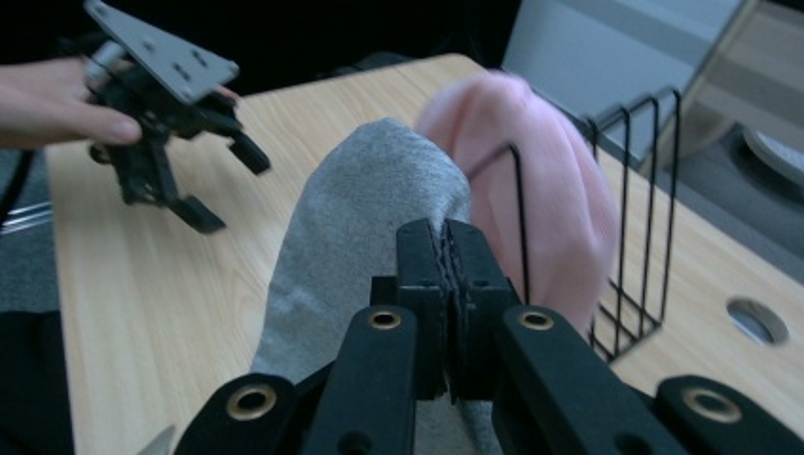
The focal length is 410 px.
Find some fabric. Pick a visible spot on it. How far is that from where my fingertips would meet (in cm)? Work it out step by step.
Where the fingertips would meet: at (433, 251), depth ≈ 11.2 cm
Fabric: at (486, 114), depth ≈ 22.0 cm
Forward = object depth − fingertip depth = 22.0 − 11.2 = 10.8 cm
Right of the fingertips ≈ 3.7 cm
Down from the fingertips ≈ -6.7 cm
Straight-line distance = √(forward² + right² + down²) = √(10.8² + 3.7² + (-6.7)²) = 13.2 cm
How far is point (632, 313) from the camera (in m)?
0.363
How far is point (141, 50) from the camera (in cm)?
25.5
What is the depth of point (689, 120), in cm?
135.2
